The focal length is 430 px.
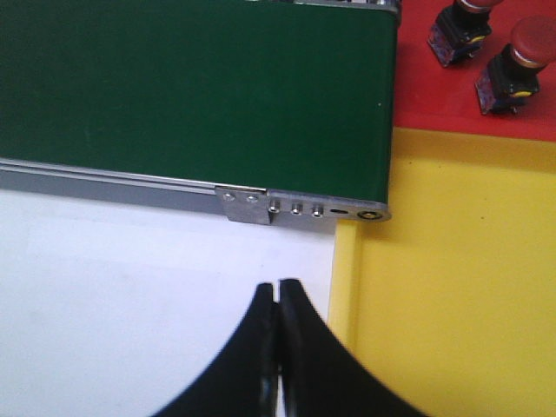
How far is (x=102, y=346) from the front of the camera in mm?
310

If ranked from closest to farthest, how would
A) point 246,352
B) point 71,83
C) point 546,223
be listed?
1. point 246,352
2. point 71,83
3. point 546,223

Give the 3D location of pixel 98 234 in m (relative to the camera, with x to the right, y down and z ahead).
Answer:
(-0.139, 0.028, 0.339)

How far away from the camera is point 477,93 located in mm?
361

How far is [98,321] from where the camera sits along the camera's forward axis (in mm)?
316

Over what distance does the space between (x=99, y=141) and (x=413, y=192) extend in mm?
234

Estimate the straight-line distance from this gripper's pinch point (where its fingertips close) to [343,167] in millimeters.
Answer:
172

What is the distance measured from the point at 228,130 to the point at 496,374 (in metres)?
0.244

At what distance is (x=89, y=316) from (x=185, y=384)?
3.45 inches

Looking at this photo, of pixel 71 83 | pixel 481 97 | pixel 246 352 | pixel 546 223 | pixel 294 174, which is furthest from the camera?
pixel 481 97

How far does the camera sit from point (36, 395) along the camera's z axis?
301 millimetres

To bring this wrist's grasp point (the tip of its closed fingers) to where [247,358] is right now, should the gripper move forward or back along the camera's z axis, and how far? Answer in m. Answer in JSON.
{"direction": "back", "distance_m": 0.039}

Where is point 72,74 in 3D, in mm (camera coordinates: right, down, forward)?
(-143, -88, 305)

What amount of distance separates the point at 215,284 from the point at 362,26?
218mm

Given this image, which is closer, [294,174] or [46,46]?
[294,174]

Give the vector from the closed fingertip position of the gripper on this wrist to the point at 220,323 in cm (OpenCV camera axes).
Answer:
(-4.3, 5.9, 19.5)

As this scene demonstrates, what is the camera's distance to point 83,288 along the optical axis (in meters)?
0.324

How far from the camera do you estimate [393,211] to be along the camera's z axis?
1.096 feet

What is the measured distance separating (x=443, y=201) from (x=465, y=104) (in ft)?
0.297

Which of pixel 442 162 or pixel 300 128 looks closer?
pixel 300 128

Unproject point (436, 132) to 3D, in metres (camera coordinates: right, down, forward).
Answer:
(0.122, -0.050, 0.324)

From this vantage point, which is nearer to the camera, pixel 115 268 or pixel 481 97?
pixel 115 268

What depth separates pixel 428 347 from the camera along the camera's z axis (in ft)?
0.982

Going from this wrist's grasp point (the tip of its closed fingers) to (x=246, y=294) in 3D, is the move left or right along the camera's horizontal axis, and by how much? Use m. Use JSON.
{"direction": "left", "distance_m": 0.024}

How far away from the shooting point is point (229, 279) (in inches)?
12.72

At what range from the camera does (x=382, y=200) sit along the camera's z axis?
0.267m

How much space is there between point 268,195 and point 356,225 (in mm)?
72
